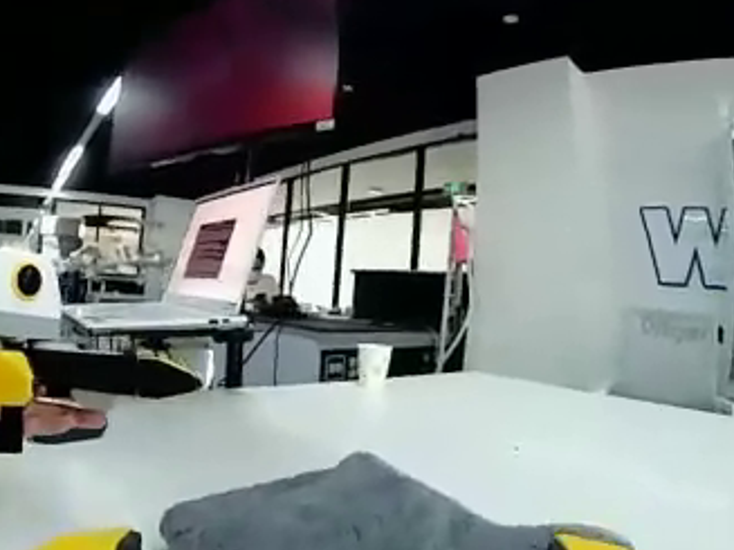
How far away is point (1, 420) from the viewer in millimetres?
233

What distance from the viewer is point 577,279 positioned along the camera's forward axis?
257.2 cm

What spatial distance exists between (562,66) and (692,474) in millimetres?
2824

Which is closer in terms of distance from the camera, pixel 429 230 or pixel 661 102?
pixel 661 102

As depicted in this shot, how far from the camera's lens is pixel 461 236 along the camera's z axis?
2894 millimetres

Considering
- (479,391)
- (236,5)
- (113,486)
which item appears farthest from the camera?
(479,391)

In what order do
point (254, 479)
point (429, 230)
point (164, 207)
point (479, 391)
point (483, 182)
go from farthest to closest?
1. point (164, 207)
2. point (429, 230)
3. point (483, 182)
4. point (479, 391)
5. point (254, 479)

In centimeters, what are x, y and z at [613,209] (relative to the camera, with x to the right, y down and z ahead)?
(147.7, -41.8, 255.1)

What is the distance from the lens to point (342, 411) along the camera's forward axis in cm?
69.7

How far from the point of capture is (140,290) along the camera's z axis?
5.108 m

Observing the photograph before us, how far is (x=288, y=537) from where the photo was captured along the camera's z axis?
23.4cm

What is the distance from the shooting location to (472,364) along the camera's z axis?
115.71 inches

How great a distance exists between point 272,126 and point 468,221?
2.483m

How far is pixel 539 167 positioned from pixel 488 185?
0.375m

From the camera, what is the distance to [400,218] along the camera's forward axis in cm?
445.4

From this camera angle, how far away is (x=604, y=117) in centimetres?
260.3

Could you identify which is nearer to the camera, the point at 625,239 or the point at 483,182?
the point at 625,239

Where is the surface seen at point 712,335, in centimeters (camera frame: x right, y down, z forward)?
(141.9, 20.0, 154.7)

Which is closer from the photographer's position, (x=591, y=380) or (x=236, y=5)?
(x=236, y=5)

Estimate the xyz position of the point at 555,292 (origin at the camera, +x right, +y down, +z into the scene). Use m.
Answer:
(1.115, 0.087, 2.647)

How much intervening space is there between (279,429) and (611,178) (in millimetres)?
2679

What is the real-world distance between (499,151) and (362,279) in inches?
72.14

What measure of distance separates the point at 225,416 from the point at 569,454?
18.26 inches
